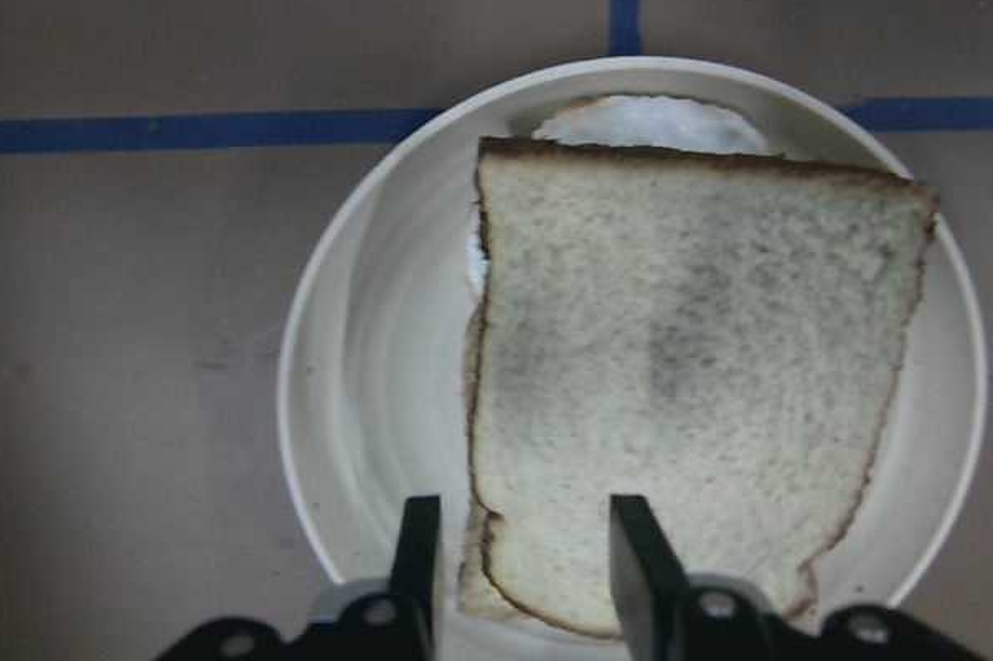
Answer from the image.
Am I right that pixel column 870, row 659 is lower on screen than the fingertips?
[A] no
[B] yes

B

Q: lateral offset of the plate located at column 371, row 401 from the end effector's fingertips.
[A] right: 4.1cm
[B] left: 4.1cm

B

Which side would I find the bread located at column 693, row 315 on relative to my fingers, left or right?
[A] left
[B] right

B

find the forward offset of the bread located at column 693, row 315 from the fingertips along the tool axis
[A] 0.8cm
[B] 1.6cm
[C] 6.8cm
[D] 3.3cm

D

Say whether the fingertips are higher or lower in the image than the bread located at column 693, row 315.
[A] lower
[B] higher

A

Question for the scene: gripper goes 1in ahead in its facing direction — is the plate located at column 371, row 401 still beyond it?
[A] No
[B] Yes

B

